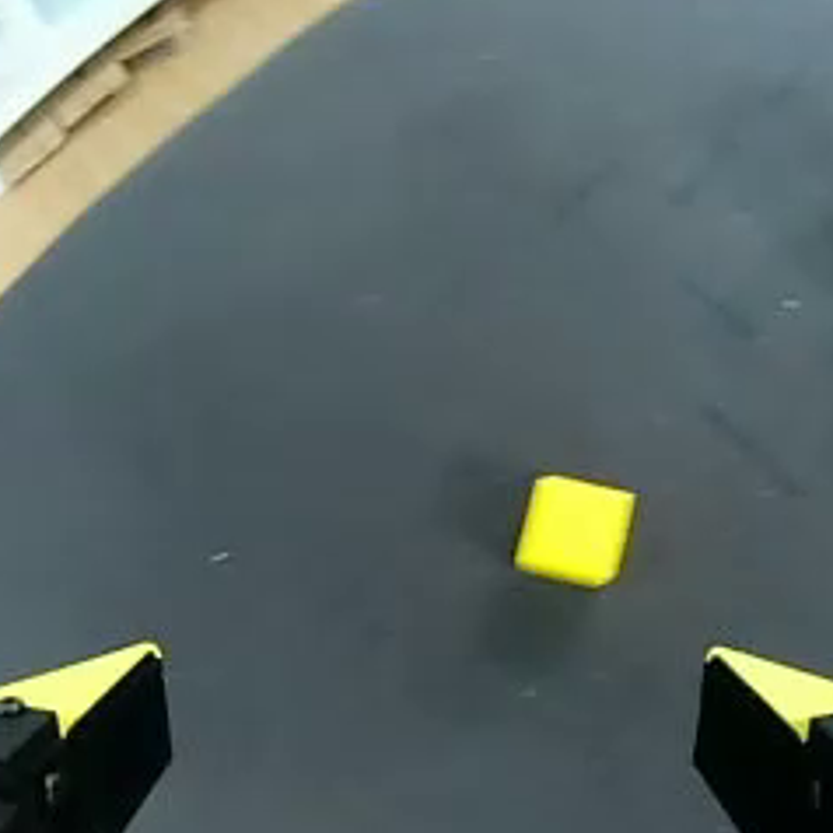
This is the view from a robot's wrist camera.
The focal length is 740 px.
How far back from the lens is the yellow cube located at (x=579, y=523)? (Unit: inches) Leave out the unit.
9.3

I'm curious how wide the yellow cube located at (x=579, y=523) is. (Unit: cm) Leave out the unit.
3.4

